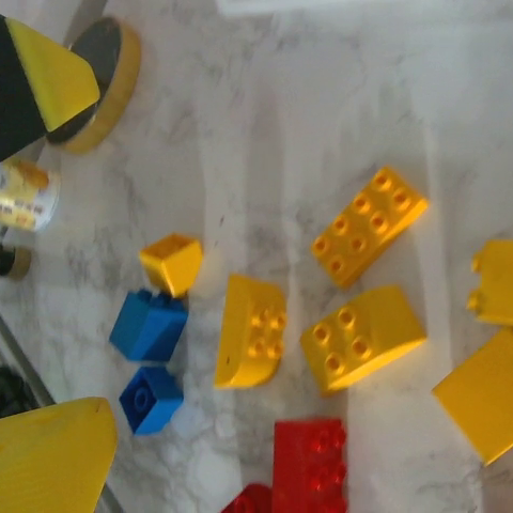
A helper must lay a rope straight from the camera to one object. Which requires the shortest rope, the blue lego @ (150, 325) or the red lego @ (309, 478)? the red lego
If the image were flipped horizontally, which would be further left, the blue lego @ (150, 325) or the red lego @ (309, 478)? the red lego
Which direction should the red lego @ (309, 478) be pushed, away from the camera or toward the camera, so it ends up the same distance from the lens as the blue lego @ (150, 325)? away from the camera
To pan the camera from the blue lego @ (150, 325) toward the red lego @ (309, 478), which way should it turn, left or right? right
Treating the picture as a map oriented with north at the top, which is further south: the blue lego @ (150, 325) or the red lego @ (309, 478)? the red lego
